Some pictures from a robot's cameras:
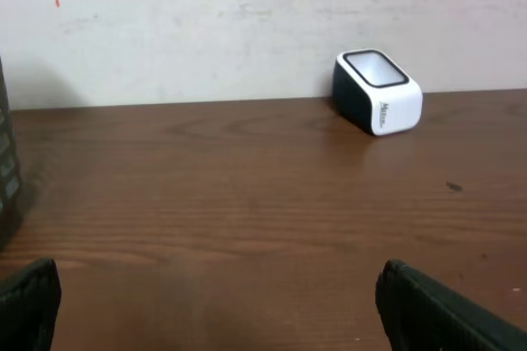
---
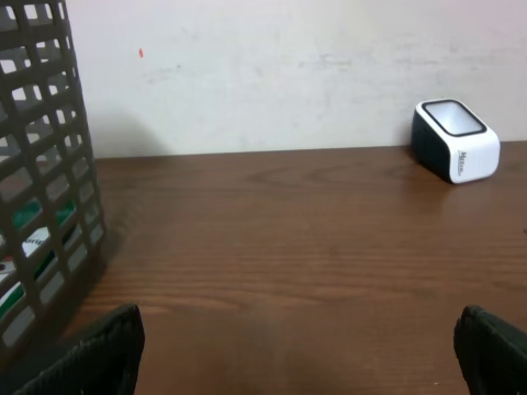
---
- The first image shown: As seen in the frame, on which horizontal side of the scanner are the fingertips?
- left
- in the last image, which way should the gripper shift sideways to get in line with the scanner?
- right
